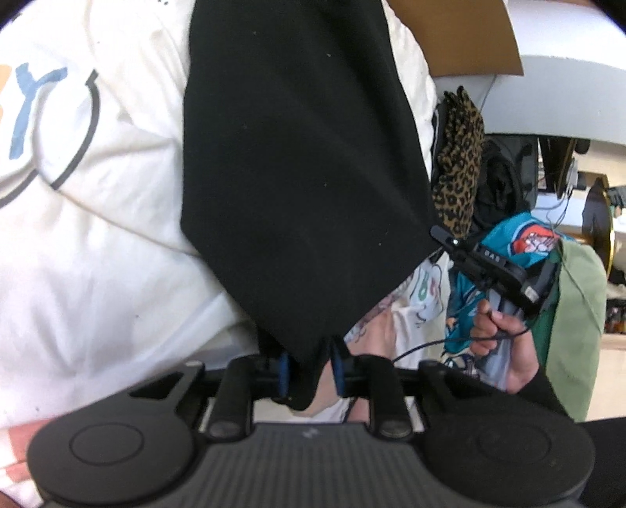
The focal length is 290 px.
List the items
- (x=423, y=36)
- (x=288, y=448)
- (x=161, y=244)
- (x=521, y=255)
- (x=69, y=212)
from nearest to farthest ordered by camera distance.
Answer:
(x=288, y=448), (x=69, y=212), (x=161, y=244), (x=423, y=36), (x=521, y=255)

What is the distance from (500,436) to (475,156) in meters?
0.471

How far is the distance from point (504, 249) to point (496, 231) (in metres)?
0.044

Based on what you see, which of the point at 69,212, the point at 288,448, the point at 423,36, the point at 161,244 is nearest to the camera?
the point at 288,448

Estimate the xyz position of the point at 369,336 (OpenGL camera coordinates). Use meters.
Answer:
(0.056, -0.074, -0.282)

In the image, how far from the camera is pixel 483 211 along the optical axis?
0.580m

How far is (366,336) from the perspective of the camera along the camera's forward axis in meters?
0.279

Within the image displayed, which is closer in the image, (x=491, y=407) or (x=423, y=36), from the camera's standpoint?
(x=491, y=407)

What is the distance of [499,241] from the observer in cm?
53.0

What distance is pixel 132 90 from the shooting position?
91mm

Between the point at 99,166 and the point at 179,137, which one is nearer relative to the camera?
the point at 99,166

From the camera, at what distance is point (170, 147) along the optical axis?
11.1cm

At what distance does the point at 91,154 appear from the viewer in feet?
0.266

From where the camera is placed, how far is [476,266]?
31.0 centimetres

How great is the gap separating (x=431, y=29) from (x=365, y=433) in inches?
22.88

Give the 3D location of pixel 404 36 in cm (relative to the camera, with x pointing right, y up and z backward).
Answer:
(14.6, 36.2, -33.9)

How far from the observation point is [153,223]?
110 mm

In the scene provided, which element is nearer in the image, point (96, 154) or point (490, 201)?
point (96, 154)

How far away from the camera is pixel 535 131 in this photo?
470mm

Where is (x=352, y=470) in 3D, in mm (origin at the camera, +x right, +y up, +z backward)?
(8, -41, -46)

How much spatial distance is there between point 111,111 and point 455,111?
0.519 meters

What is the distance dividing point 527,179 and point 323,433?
97.9 cm

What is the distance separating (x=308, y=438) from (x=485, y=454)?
40mm
